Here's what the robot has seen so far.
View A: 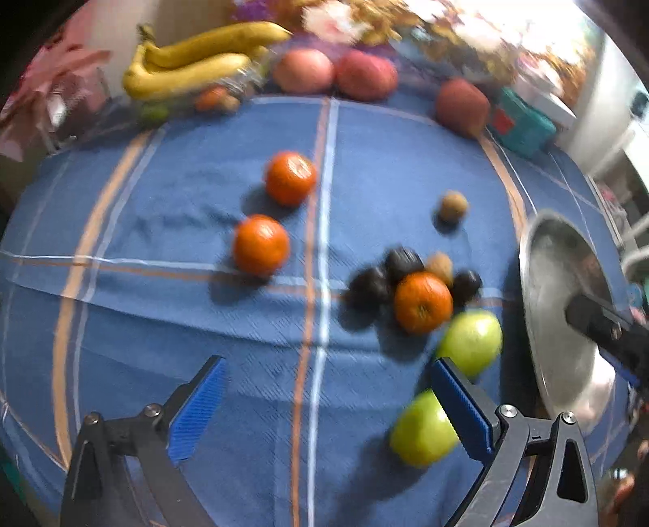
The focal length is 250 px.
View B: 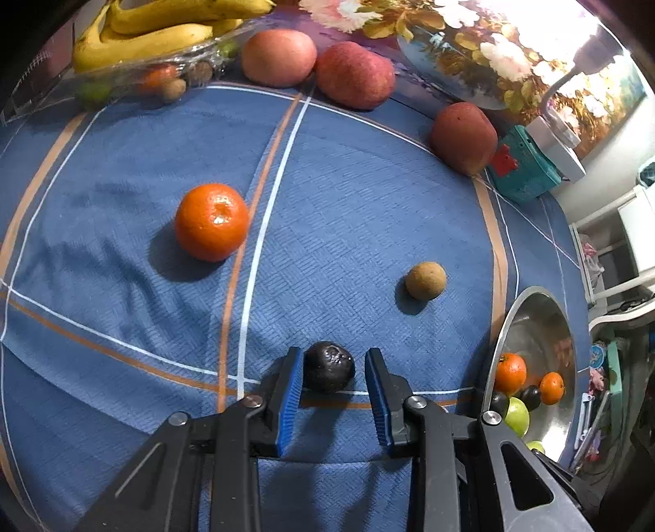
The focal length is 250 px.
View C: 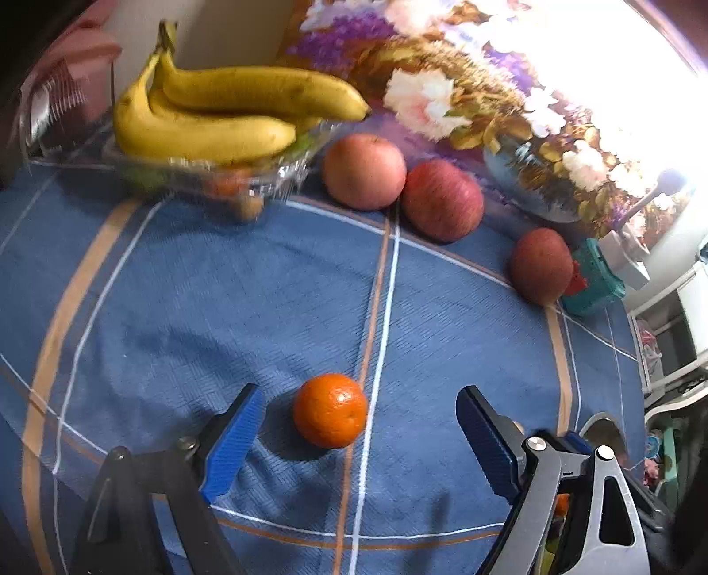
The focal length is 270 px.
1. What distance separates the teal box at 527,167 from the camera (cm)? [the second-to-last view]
21
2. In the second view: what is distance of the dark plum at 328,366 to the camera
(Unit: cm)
12
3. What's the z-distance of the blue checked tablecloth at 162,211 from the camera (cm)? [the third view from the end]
17
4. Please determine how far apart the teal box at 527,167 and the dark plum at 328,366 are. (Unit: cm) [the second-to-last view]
31
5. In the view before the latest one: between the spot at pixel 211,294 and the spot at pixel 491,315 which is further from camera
spot at pixel 491,315
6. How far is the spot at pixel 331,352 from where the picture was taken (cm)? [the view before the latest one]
12
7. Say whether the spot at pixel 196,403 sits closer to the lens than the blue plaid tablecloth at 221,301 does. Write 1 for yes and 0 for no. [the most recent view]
1
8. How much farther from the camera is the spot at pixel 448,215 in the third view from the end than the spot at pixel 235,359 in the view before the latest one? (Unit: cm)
6
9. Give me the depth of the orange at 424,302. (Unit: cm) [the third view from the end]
13
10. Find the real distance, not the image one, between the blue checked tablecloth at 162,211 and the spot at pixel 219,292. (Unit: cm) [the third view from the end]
10
